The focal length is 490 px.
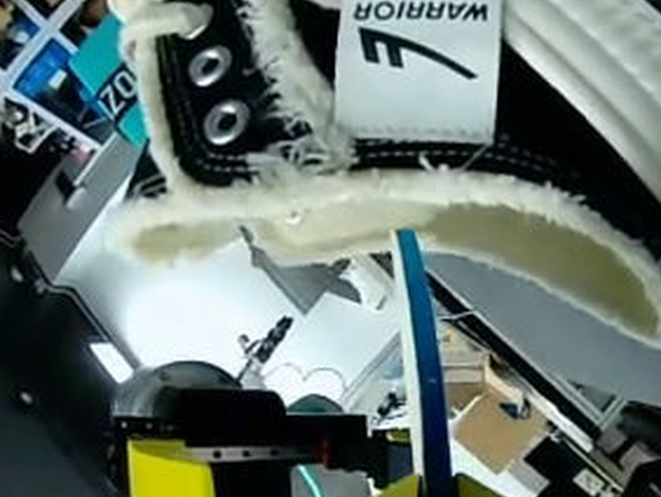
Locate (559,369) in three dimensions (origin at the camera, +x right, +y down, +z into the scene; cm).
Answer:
(28.7, 15.3, 56.2)

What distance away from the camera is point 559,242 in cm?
13.1

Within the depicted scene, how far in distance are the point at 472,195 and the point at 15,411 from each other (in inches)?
156.72

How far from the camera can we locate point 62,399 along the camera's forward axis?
318.9 centimetres

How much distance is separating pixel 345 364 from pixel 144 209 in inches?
122.99

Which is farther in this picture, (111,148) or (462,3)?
(111,148)

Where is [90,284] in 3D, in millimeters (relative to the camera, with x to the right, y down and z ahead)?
(-1942, 249, 3611)

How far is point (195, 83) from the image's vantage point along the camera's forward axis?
11.3 centimetres

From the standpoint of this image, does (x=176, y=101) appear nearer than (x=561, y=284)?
Yes

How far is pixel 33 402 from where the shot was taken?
10.192 feet

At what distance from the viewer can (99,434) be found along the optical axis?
3.16 metres

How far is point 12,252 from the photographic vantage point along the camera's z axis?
11.264ft

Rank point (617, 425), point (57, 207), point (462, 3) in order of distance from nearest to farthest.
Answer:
point (462, 3) → point (617, 425) → point (57, 207)

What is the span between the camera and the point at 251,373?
80.43 inches

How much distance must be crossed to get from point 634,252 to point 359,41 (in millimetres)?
73

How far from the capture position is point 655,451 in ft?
6.25

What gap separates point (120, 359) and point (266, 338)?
1.90 meters
